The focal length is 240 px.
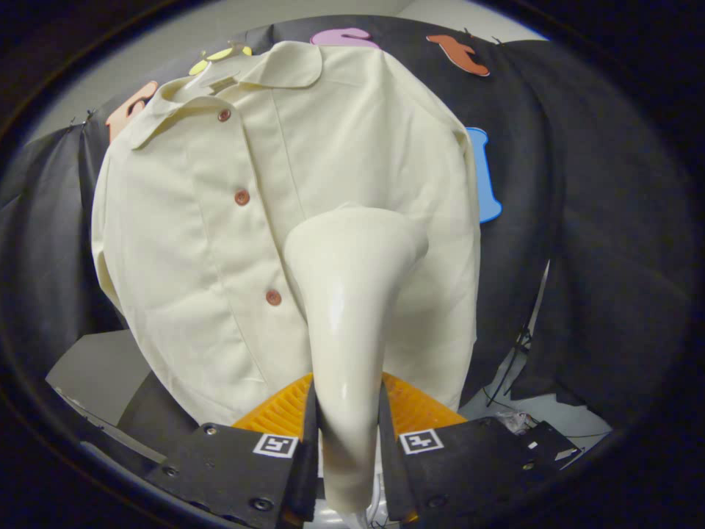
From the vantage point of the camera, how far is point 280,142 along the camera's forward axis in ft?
0.558

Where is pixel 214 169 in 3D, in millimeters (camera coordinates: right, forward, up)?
(-117, 166, 95)

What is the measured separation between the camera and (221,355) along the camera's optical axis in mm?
199

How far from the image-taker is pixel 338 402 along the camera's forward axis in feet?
0.323

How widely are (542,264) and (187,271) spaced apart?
853 mm

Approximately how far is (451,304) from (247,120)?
10.52 inches

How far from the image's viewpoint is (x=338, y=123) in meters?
0.169

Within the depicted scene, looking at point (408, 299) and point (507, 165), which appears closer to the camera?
point (408, 299)

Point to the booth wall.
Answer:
(579,242)

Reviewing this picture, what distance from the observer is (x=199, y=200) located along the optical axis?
0.171 m

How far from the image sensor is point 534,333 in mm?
767

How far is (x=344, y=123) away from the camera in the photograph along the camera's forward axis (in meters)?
0.169

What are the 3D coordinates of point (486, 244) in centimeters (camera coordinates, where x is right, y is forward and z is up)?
(35.5, 56.7, 6.5)

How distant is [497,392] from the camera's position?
0.931 meters

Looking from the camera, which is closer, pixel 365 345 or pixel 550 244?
pixel 365 345

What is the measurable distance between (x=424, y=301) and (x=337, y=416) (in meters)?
0.141

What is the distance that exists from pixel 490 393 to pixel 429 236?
50.79 inches

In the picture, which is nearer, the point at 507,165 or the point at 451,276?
the point at 451,276
